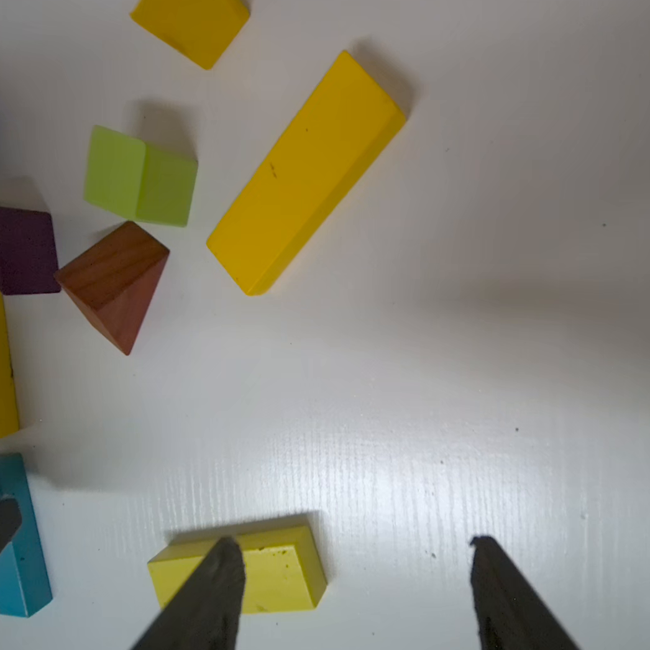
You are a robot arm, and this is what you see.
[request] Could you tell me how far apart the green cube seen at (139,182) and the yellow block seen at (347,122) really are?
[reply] 87 mm
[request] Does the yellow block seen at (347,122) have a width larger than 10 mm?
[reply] Yes
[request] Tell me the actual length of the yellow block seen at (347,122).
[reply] 87 mm
